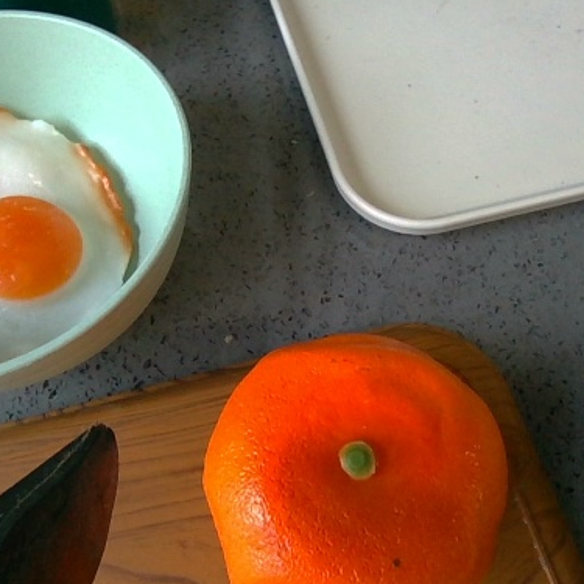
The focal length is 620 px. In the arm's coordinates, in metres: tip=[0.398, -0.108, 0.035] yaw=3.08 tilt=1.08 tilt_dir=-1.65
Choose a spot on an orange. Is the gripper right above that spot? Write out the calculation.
Orange: at (354, 480)
Going straight down, the gripper lands at: (340, 501)
Gap right in the image ≈ 0.003 m
Gap up in the image ≈ 0.004 m
Image right, in the arm's axes = (cos(yaw), sin(yaw)) = (cos(3.08), sin(3.08)) = (-0.998, 0.062)
Image up, in the arm's axes = (-sin(yaw), cos(yaw)) = (-0.062, -0.998)
Move = gap right · image right + gap up · image up = 0.003 · (-0.998, 0.062) + 0.004 · (-0.062, -0.998) = (-0.003, -0.004) m
Target = tip + move = (0.398, -0.108) + (-0.003, -0.004) = (0.395, -0.112) m
Distance to move = √((-0.003)² + (-0.004)²) = 0.005 m
Lined up (within 0.02 m)? 0.005 < 0.02, so yes
